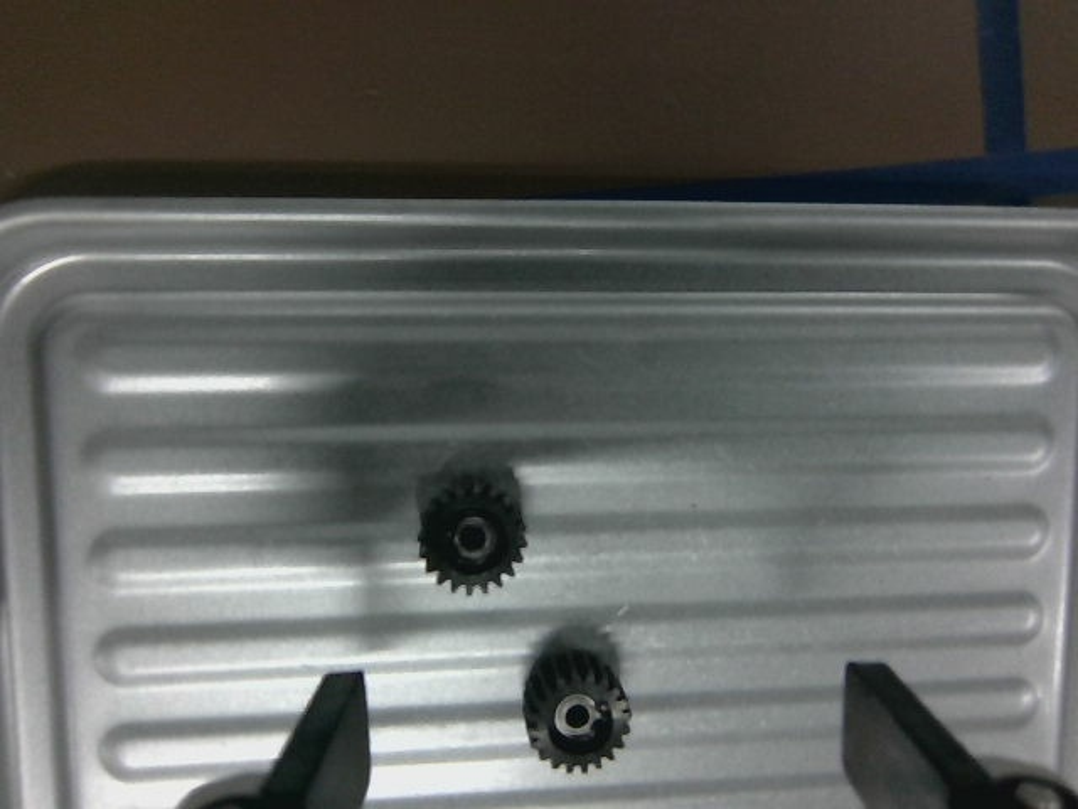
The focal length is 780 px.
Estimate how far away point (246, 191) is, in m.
0.156
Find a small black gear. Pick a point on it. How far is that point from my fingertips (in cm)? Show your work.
Where the fingertips would meet: at (600, 686), depth: about 16.0 cm
Small black gear: at (578, 712), depth: about 16.3 cm
Forward = object depth - fingertip depth = 16.3 - 16.0 = 0.3 cm
Right of the fingertips: about -0.4 cm
Down from the fingertips: about 0.6 cm
Distance = sqrt(forward^2 + right^2 + down^2) = sqrt(0.3^2 + (-0.4)^2 + 0.6^2) = 0.8 cm
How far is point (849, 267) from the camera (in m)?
0.168
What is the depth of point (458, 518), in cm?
15.5
